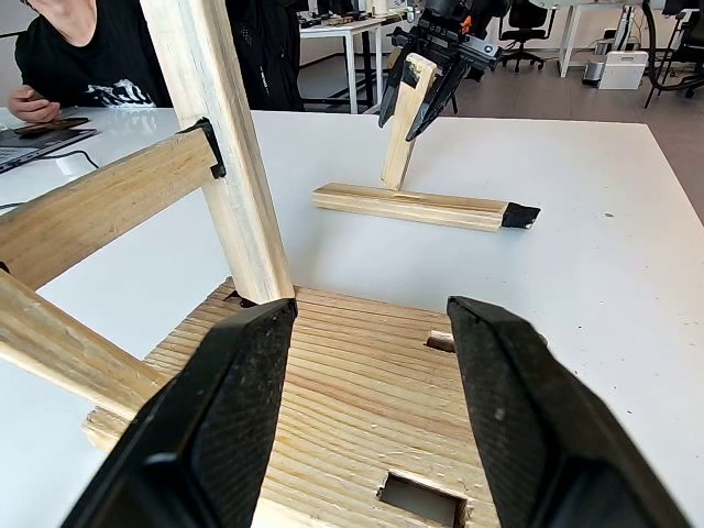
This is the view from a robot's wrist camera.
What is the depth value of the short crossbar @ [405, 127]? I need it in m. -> 0.301
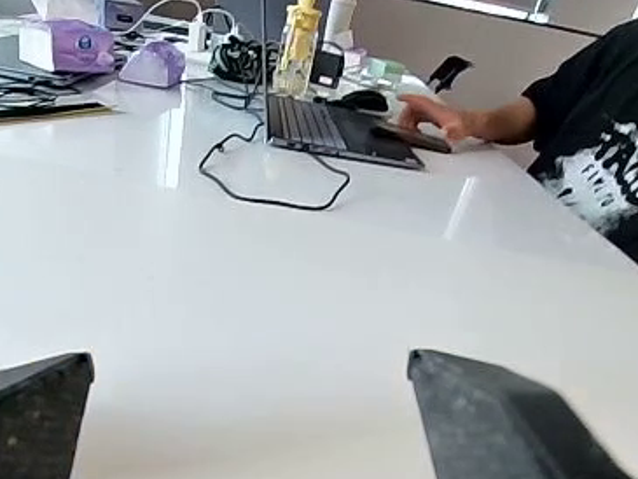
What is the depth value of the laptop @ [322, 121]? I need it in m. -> 0.930
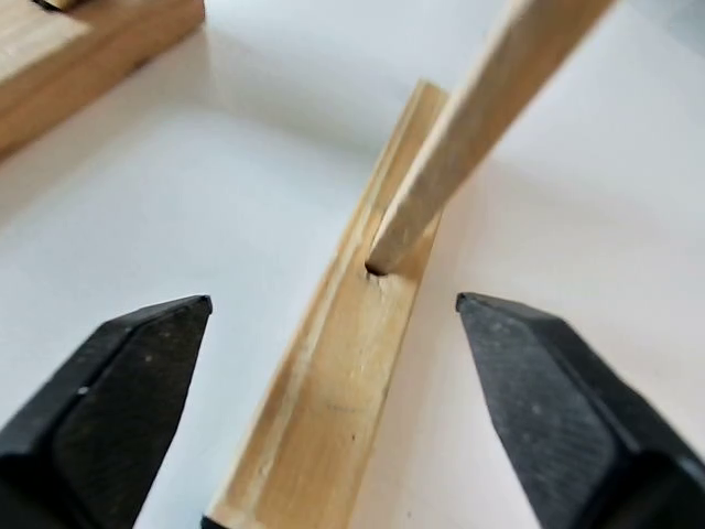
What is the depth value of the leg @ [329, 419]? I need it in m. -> 0.093
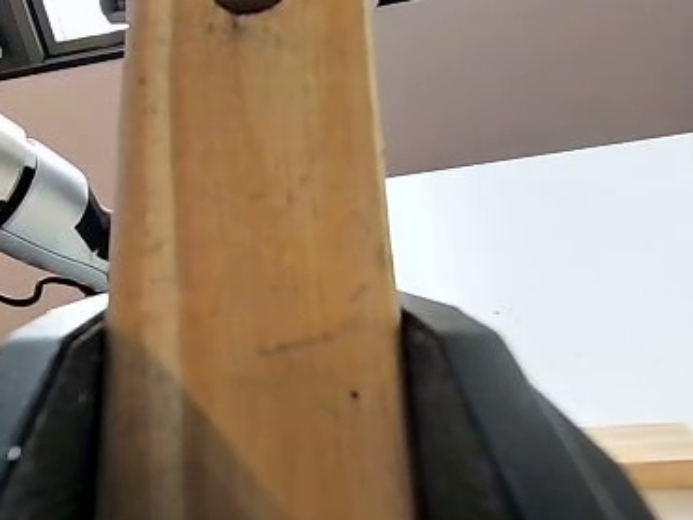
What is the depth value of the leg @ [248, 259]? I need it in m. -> 0.083
